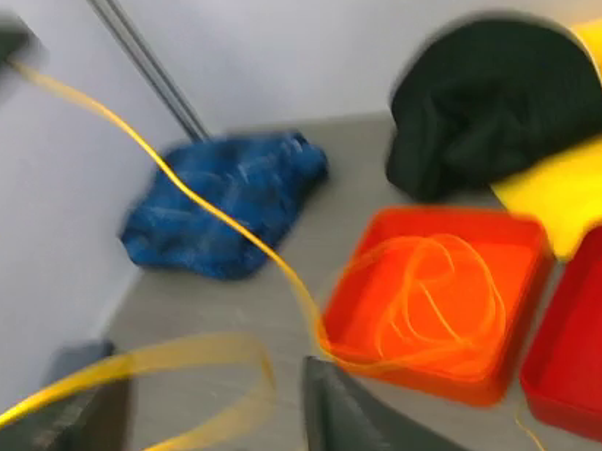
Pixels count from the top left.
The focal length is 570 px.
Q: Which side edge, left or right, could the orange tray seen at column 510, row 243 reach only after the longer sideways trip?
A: left
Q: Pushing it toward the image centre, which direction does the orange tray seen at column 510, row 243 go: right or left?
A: left
